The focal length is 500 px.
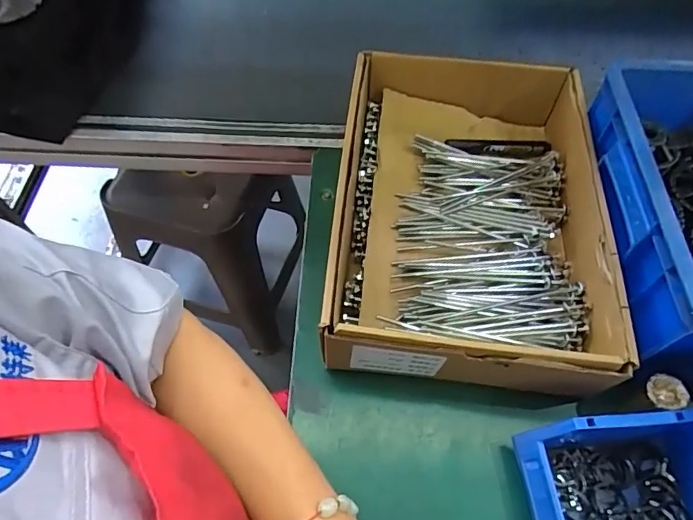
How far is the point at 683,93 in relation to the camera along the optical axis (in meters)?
0.542

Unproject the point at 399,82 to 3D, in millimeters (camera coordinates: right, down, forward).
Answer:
(66, -221, 616)

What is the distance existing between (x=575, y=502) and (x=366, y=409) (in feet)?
0.651

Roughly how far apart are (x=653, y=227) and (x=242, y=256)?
2.792ft

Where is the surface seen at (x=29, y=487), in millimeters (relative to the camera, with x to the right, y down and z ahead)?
(-118, 85, 184)

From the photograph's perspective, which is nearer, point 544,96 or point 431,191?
point 431,191

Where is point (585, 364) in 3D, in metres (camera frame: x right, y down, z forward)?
(0.196, 0.086, 0.406)

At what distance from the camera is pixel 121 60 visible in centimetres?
68.9

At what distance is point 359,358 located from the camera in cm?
44.3

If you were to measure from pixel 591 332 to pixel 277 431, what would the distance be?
0.306m

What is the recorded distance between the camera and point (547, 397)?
18.75 inches

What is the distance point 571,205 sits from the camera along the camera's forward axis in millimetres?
557

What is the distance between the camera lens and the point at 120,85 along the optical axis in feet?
2.257

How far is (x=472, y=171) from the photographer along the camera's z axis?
22.44 inches

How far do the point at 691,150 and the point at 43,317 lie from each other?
25.36 inches

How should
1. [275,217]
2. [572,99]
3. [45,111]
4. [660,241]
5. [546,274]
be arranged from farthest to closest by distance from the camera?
[275,217]
[45,111]
[572,99]
[546,274]
[660,241]

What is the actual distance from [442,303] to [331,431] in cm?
16.3

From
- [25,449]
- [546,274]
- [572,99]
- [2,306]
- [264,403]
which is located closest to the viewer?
[25,449]

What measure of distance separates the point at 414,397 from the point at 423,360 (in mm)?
68

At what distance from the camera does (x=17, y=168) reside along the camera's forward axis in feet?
2.335

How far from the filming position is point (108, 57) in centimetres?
68.3

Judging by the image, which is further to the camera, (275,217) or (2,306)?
(275,217)

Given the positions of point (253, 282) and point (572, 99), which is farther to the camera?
point (253, 282)
